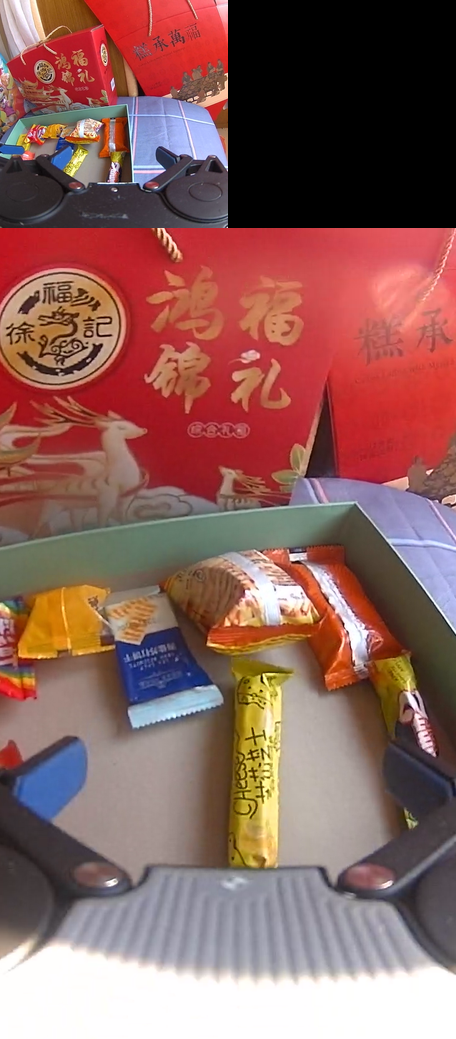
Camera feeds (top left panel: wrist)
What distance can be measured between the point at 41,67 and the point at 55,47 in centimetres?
7.9

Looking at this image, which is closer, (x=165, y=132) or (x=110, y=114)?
(x=165, y=132)

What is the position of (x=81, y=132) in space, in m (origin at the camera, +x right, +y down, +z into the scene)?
(-0.073, 0.041, 0.289)

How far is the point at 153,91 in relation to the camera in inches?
16.94

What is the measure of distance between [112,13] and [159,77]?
0.794 ft

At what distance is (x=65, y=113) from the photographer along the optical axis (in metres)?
0.358

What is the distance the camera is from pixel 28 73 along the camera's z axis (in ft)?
1.036

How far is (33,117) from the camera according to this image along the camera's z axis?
37.2 cm

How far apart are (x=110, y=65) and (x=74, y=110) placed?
0.559 feet

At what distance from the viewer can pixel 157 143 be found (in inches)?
11.70

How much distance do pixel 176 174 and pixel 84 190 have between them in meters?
0.051

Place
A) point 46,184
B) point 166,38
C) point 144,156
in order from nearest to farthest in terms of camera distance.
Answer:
point 46,184
point 144,156
point 166,38

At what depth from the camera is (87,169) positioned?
272 mm

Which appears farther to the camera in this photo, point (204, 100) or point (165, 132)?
point (204, 100)

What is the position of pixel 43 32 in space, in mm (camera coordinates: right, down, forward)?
(-247, -288, 340)

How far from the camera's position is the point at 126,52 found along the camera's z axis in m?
0.349

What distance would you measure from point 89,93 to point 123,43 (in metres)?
0.171

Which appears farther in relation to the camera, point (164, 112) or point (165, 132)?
point (164, 112)

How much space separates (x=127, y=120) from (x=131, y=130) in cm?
3.0

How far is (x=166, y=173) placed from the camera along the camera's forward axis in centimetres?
6.5

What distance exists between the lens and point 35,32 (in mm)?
322

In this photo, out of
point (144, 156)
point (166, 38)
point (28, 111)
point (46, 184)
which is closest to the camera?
point (46, 184)

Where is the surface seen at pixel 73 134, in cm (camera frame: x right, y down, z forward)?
(-9.3, 4.7, 28.9)
